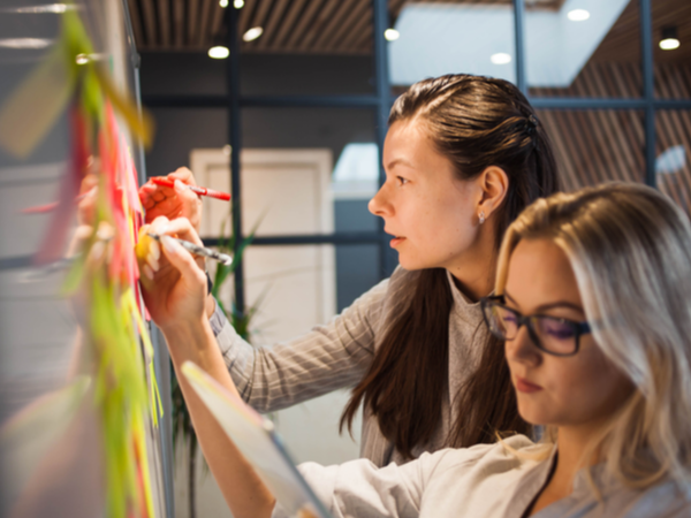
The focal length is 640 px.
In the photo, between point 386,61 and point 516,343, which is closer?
point 516,343

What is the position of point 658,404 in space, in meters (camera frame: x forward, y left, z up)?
(0.60, -0.30, -0.14)

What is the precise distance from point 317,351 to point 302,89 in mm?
1928

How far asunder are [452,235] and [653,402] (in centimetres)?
54

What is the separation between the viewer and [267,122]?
2905 millimetres

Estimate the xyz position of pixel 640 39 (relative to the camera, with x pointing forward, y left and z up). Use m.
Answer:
(3.00, -1.43, 1.06)

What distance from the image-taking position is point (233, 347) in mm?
1161

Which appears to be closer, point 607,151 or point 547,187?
point 547,187

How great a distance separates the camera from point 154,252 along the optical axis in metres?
0.81

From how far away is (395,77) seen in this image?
2941mm

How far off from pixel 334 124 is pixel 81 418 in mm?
2656

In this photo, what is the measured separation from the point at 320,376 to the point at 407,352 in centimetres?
20

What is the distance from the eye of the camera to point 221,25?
2.85 metres

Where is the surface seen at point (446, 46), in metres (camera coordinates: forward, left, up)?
(2.99, -0.48, 1.00)

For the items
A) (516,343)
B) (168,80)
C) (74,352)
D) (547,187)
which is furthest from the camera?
(168,80)

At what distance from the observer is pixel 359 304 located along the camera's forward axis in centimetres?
134

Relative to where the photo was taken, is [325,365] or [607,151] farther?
[607,151]

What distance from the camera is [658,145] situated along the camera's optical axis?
3.08 meters

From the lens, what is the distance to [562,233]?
0.64m

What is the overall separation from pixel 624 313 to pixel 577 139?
2.70m

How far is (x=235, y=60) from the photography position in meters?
2.80

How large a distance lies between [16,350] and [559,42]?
3204 millimetres

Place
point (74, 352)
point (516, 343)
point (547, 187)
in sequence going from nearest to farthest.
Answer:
1. point (74, 352)
2. point (516, 343)
3. point (547, 187)
